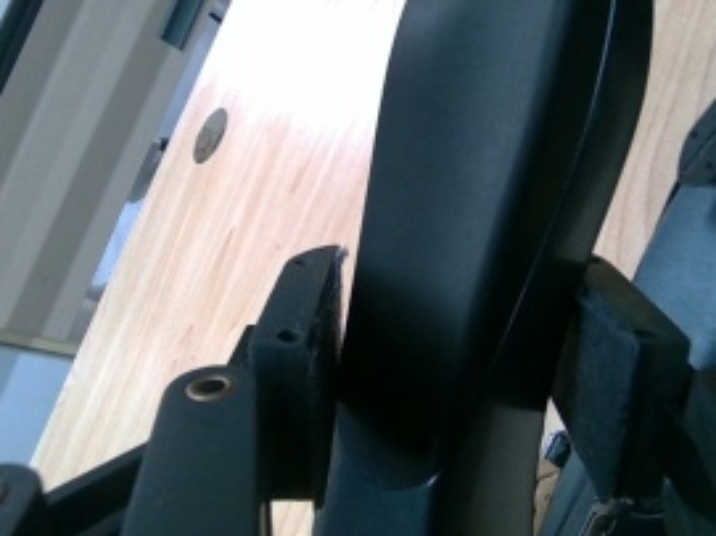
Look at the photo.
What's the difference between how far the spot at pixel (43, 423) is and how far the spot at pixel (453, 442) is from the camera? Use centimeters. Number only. 134.1
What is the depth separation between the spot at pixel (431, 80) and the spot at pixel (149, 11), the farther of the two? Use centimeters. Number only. 133.3
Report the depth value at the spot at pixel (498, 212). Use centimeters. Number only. 6.5
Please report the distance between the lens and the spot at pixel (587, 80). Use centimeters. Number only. 6.2
